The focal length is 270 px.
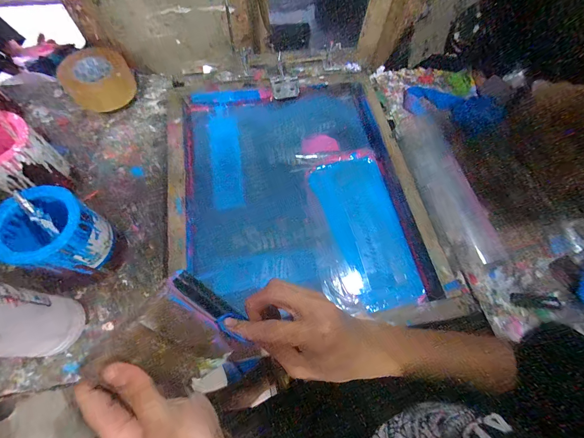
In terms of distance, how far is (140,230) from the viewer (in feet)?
1.67

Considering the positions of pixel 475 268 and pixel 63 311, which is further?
pixel 475 268

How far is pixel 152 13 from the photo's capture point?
61.1 cm

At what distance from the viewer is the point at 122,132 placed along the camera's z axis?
1.954ft

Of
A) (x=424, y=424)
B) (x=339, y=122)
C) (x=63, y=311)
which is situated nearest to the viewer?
(x=424, y=424)

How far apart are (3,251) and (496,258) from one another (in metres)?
0.76

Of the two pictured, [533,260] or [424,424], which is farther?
[533,260]

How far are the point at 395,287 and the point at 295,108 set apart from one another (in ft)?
1.44

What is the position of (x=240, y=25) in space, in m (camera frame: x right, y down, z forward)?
(-0.125, -0.469, 0.668)

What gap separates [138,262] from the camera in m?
0.48

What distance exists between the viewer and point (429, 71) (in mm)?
709

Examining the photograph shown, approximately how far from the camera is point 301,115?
2.057 ft

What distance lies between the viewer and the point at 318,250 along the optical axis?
51.3cm

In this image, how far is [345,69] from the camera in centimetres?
65.1

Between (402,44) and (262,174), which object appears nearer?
(262,174)

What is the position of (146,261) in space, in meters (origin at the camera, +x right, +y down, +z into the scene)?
(-0.256, 0.075, 0.482)

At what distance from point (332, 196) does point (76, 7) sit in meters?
0.67

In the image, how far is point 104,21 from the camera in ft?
2.01

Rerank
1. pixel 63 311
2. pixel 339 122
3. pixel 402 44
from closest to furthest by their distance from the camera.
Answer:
pixel 63 311
pixel 339 122
pixel 402 44

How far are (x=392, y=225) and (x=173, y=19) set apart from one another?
667 millimetres

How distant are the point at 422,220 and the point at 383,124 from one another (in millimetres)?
228

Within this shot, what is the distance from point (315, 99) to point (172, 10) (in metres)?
0.37

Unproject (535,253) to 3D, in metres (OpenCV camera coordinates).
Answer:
(0.455, 0.065, 0.513)
